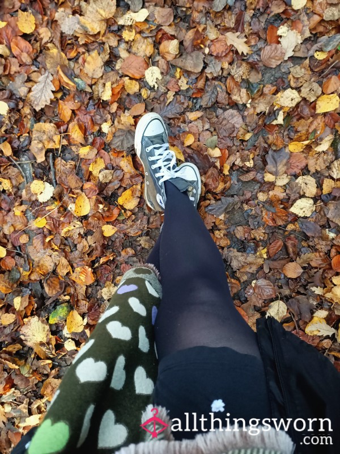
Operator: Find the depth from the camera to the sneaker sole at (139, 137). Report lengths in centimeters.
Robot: 96.7 centimeters
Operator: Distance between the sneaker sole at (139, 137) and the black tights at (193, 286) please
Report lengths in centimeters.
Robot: 43.9 centimeters
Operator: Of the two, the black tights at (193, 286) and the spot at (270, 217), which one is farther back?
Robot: the spot at (270, 217)
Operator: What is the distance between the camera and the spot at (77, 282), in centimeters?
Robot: 100.4 centimeters
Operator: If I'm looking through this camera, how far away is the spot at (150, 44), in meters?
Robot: 0.953 meters
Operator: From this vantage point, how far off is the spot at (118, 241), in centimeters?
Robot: 100.5 centimeters
